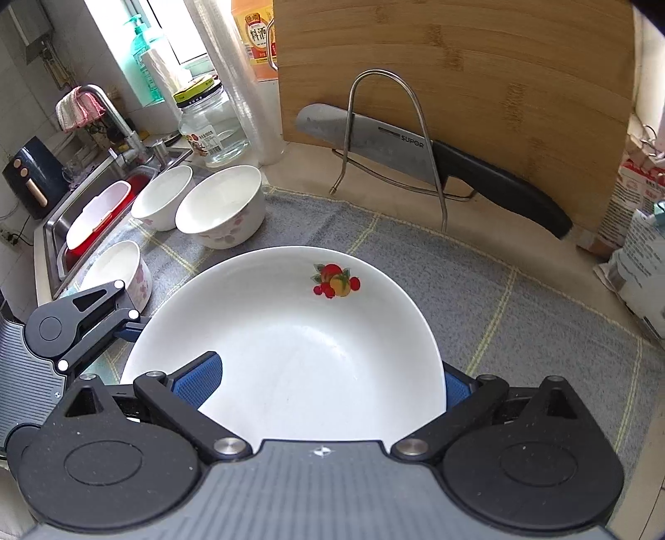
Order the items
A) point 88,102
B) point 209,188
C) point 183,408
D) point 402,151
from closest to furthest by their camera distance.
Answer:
point 183,408
point 402,151
point 209,188
point 88,102

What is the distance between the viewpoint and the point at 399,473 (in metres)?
0.05

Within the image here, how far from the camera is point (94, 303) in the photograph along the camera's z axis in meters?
0.17

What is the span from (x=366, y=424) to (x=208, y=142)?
476mm

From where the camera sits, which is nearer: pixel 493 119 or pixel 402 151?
pixel 493 119

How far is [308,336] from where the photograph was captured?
16.3 centimetres

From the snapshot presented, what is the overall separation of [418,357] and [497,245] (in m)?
0.19

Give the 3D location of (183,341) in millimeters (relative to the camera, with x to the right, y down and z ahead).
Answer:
(-80, 33, 165)

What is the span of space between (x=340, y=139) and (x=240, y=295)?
21.0 cm

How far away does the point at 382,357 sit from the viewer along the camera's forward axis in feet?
0.45

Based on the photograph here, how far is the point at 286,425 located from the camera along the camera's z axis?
14.2 cm

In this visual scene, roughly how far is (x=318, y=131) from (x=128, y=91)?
0.80m

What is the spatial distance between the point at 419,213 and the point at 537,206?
12.9cm

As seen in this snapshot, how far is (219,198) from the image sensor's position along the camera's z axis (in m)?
0.36

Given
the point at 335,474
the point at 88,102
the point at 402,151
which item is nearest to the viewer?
the point at 335,474

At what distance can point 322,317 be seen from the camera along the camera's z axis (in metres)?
0.16

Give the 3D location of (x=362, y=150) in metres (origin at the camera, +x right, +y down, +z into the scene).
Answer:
(0.040, -0.134, 0.287)

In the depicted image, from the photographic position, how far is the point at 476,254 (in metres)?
0.25

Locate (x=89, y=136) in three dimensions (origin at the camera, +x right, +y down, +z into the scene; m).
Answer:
(-1.100, -0.703, 1.024)

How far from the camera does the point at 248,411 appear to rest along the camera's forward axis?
0.15 metres

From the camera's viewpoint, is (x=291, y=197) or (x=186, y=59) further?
(x=186, y=59)

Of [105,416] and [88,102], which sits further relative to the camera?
[88,102]

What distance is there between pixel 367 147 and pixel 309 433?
0.832 feet
